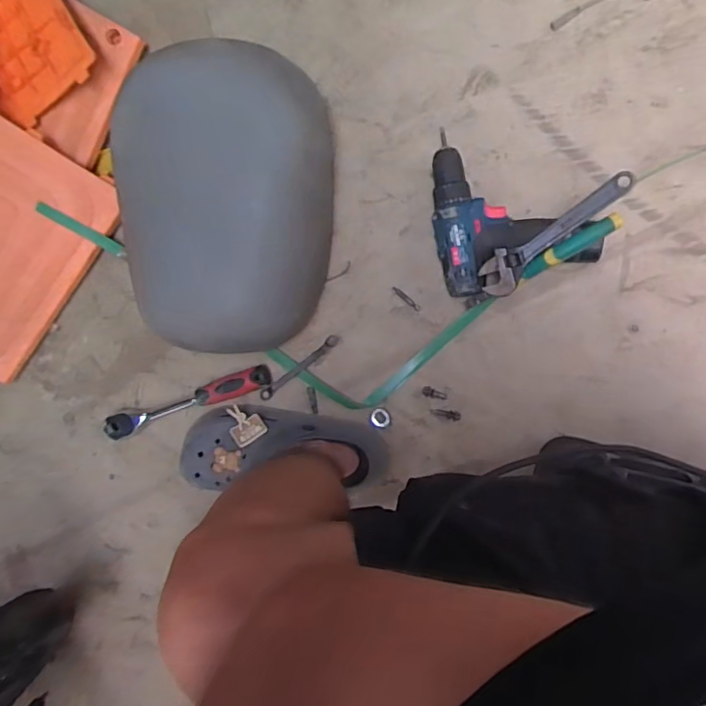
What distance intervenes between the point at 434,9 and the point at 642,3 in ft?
0.829

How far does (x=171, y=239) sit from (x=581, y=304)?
51.4cm

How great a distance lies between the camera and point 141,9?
74.4 cm

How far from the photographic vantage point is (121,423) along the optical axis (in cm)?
73.0

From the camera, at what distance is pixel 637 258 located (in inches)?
26.63

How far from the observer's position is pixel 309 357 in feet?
2.386

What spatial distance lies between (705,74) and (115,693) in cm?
114.6

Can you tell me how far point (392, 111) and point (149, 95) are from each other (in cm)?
29.8

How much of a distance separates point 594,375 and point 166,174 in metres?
0.579

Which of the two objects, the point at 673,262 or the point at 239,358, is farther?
the point at 239,358

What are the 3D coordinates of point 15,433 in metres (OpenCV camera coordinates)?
(-0.478, 0.114, 0.767)

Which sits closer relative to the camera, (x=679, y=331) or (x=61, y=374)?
(x=679, y=331)

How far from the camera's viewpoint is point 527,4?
0.678m

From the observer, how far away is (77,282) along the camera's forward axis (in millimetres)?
751

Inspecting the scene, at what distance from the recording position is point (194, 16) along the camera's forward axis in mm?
738

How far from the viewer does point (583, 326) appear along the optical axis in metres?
0.689

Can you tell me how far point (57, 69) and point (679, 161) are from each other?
2.656 feet

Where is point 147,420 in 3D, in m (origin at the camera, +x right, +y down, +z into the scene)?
(-0.280, 0.091, 0.736)

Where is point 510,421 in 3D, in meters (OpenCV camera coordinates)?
(0.205, 0.090, 0.702)

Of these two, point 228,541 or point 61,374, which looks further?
point 61,374

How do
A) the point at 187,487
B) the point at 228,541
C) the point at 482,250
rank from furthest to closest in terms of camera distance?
the point at 187,487 > the point at 482,250 > the point at 228,541

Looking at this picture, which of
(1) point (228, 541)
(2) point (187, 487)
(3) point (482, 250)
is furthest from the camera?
(2) point (187, 487)

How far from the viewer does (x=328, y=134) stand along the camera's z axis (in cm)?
69.9
